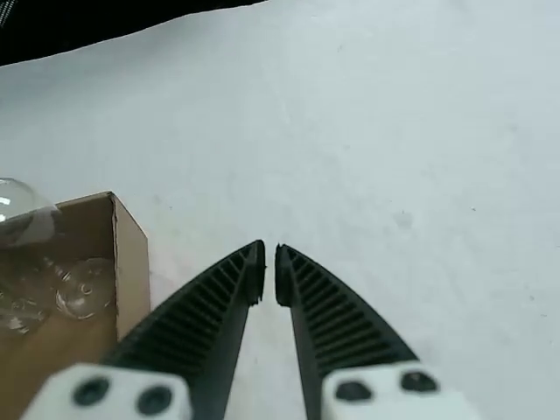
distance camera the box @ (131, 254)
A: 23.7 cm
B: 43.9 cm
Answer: A
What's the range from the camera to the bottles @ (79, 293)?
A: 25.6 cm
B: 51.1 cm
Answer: A
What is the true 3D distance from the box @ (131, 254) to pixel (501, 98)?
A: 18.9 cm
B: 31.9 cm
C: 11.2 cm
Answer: B
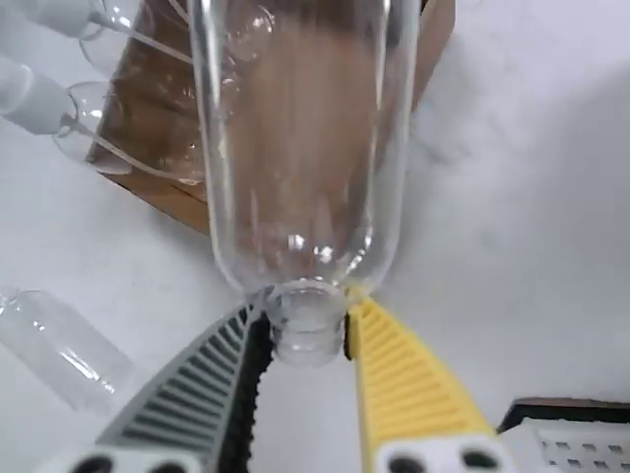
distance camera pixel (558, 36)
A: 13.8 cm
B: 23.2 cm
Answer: B
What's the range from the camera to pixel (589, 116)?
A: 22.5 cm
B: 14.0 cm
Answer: A
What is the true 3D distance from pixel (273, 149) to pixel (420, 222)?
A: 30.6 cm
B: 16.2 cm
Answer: B
